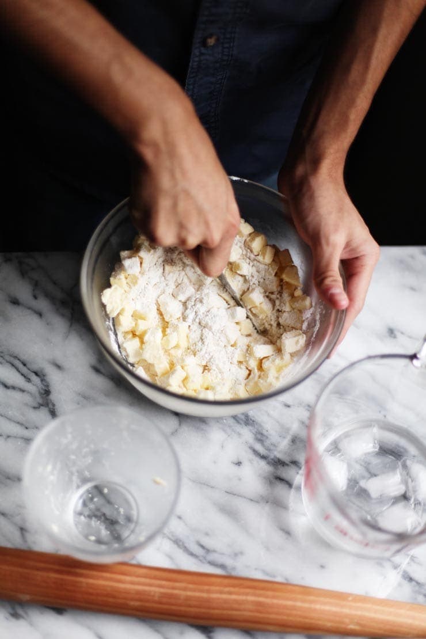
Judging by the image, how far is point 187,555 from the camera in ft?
2.78

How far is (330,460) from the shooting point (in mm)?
935

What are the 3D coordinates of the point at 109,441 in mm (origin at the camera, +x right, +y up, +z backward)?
(-141, -167, -863)

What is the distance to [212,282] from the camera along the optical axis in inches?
37.9

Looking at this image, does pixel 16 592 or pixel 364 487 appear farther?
pixel 364 487

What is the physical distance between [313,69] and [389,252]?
360 mm

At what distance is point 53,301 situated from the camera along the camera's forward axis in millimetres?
1014

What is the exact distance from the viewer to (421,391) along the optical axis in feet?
3.25

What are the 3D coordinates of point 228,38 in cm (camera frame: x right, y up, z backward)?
(2, 43, -97)

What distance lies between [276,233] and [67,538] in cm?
56

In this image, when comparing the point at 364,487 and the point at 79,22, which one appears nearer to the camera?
the point at 79,22

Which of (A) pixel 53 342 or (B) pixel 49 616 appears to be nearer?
(B) pixel 49 616

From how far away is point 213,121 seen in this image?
1133 millimetres

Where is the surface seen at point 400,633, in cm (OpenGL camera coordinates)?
(24, -40, -80)

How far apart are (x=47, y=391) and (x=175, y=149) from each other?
416 millimetres

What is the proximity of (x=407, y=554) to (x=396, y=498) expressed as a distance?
0.26 ft

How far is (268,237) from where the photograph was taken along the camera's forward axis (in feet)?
3.44

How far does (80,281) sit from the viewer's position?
91 cm

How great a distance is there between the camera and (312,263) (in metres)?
0.99

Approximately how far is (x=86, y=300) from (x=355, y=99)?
53 cm

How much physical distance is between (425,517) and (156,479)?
1.30 feet
